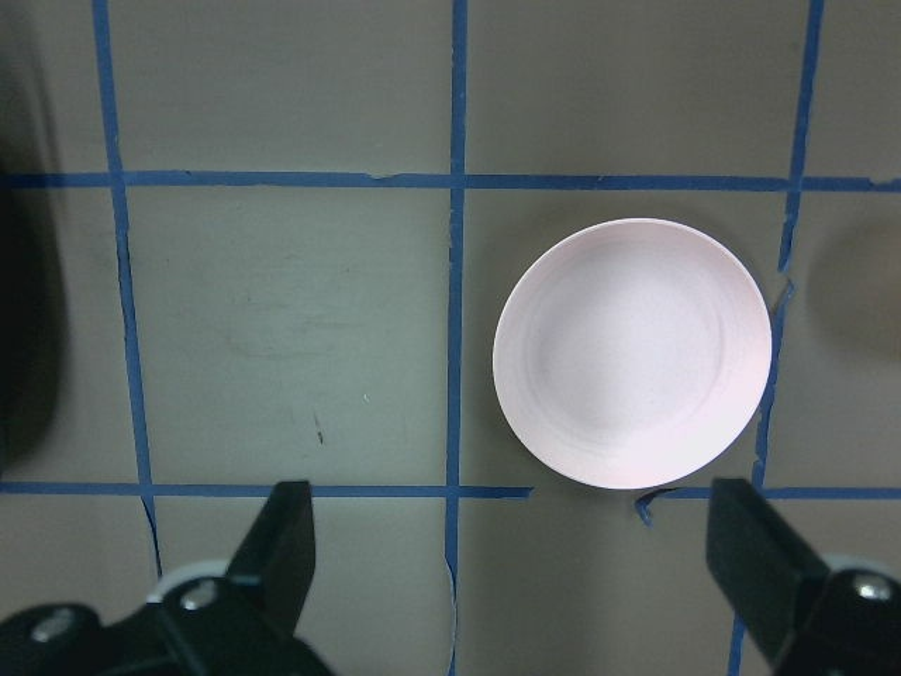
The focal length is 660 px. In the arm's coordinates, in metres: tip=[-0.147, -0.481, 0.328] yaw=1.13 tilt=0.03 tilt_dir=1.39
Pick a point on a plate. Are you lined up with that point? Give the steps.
Plate: pixel (634, 341)
Spot straight below the gripper: (474, 299)
Offset right in the picture ~ 0.117 m
Offset up in the picture ~ -0.033 m
Picture right, in the arm's axes = (cos(yaw), sin(yaw)) = (cos(1.13), sin(1.13)) = (0.427, 0.904)
Picture up, in the arm's axes = (-sin(yaw), cos(yaw)) = (-0.904, 0.427)
Move = offset right * picture right + offset up * picture up = 0.117 * (0.427, 0.904) + (-0.033) * (-0.904, 0.427) = (0.080, 0.092) m
New position = tip + move = (-0.147, -0.481) + (0.080, 0.092) = (-0.067, -0.389) m
Distance to move = sqrt(0.080**2 + 0.092**2) = 0.122 m
Lined up (within 0.02 m)? 0.122 >= 0.02, so no
